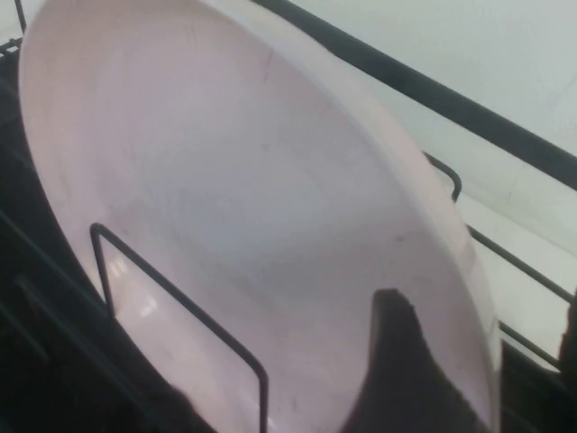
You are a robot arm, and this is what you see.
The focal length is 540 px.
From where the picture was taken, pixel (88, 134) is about 19.3 centimeters away.
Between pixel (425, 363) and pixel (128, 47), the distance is 12.0 centimeters.
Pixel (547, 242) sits 34.6 centimeters from the camera.
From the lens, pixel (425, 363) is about 8.2 centimeters away.
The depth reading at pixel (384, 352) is 8.6 centimeters.
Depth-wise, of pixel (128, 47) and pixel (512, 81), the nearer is pixel (128, 47).
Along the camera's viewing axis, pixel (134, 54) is 15.6 centimeters out.
